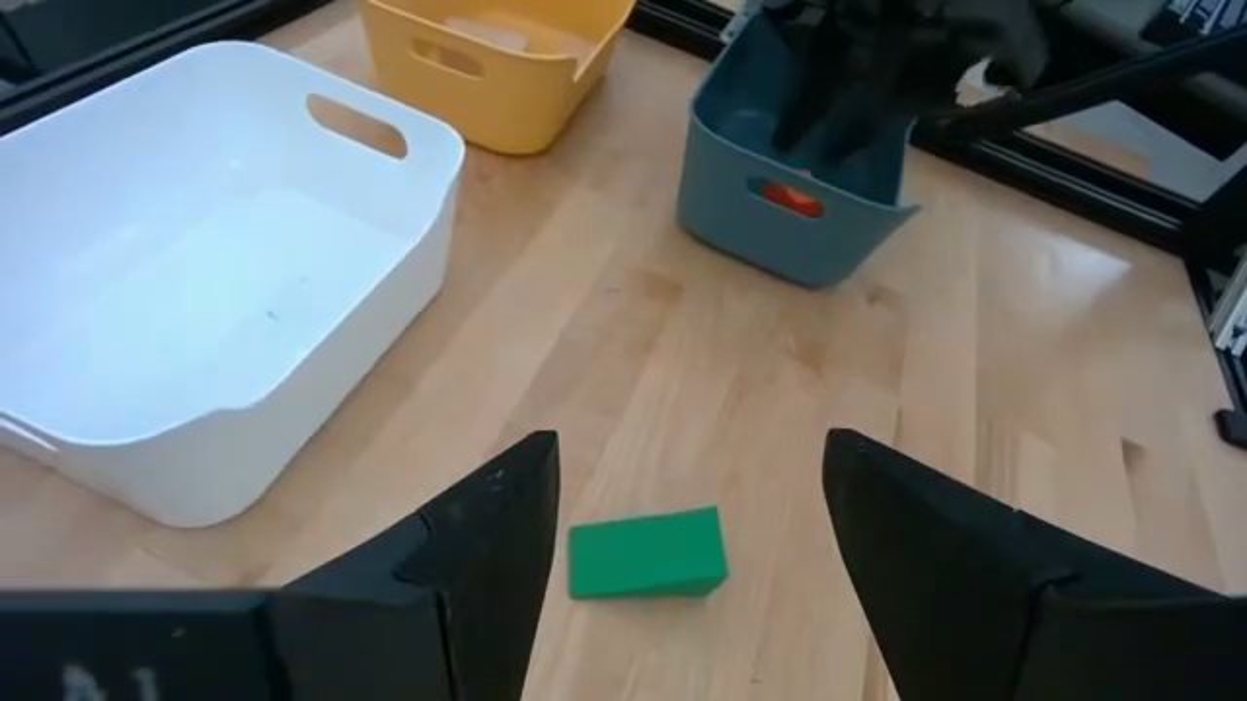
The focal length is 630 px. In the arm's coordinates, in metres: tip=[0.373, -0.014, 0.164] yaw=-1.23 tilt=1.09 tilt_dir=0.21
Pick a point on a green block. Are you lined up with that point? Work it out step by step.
Green block: pixel (647, 555)
Going straight down, the gripper lands at: (545, 698)
Gap right in the picture ≈ 0.035 m
Gap up in the picture ≈ 0.051 m
Picture right, in the arm's axes = (cos(yaw), sin(yaw)) = (cos(-1.23), sin(-1.23)) = (0.334, -0.942)
Picture up, in the arm's axes = (-sin(yaw), cos(yaw)) = (0.942, 0.334)
Move = gap right · picture right + gap up · picture up = 0.035 · (0.334, -0.942) + 0.051 · (0.942, 0.334) = (0.060, -0.016) m
Target = tip + move = (0.373, -0.014) + (0.060, -0.016) = (0.433, -0.030) m
Length of the move = √(0.060² + (-0.016)²) = 0.062 m
Lined up (within 0.02 m)? 0.062 ≥ 0.02, so no
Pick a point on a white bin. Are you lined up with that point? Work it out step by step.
White bin: pixel (195, 293)
Going straight down, the gripper lands at: (545, 698)
Gap right in the picture ≈ -0.184 m
Gap up in the picture ≈ 0.162 m
Picture right, in the arm's axes = (cos(yaw), sin(yaw)) = (cos(-1.23), sin(-1.23)) = (0.334, -0.942)
Picture up, in the arm's axes = (-sin(yaw), cos(yaw)) = (0.942, 0.334)
Move = gap right · picture right + gap up · picture up = -0.184 · (0.334, -0.942) + 0.162 · (0.942, 0.334) = (0.091, 0.227) m
Target = tip + move = (0.373, -0.014) + (0.091, 0.227) = (0.464, 0.213) m
Length of the move = √(0.091² + 0.227²) = 0.245 m
Lined up (within 0.02 m)? 0.245 ≥ 0.02, so no
